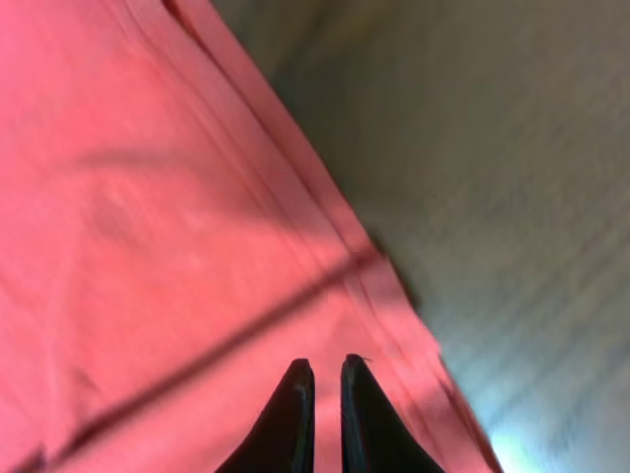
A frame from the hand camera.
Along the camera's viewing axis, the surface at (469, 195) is 16.1cm out.
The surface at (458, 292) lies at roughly 16.4cm from the camera.
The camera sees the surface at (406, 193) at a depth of 16.4cm.
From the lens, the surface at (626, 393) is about 15.8cm away.
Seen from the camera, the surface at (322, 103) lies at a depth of 16.6cm.
